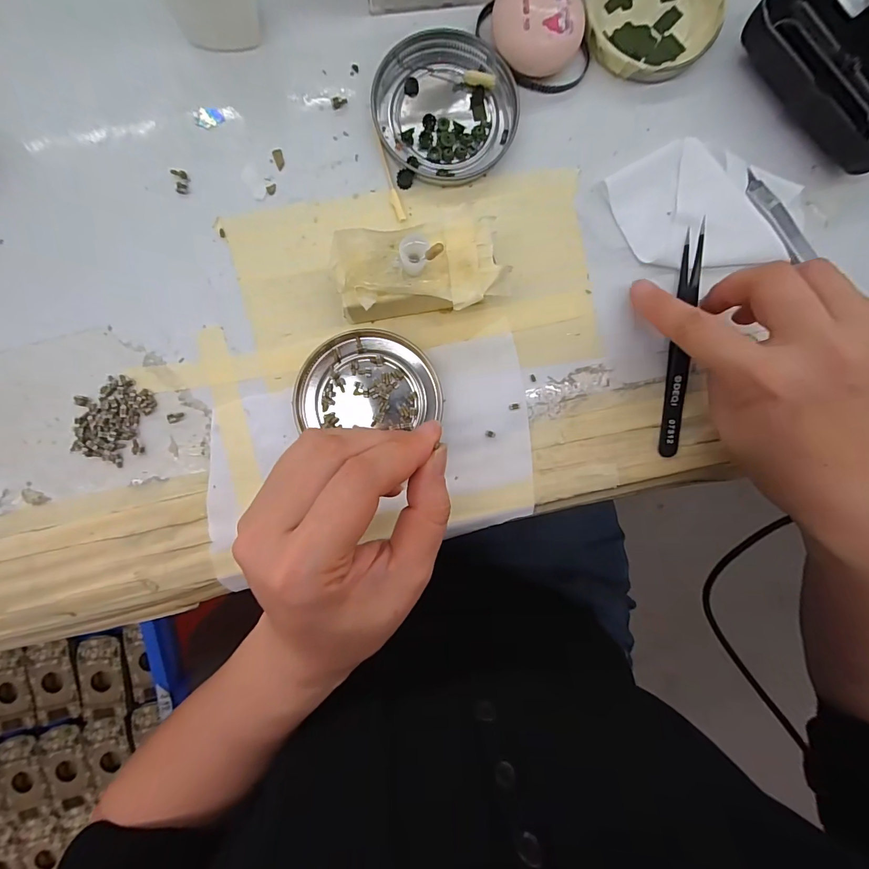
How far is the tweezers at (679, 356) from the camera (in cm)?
23.7
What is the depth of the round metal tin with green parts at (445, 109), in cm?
22.9
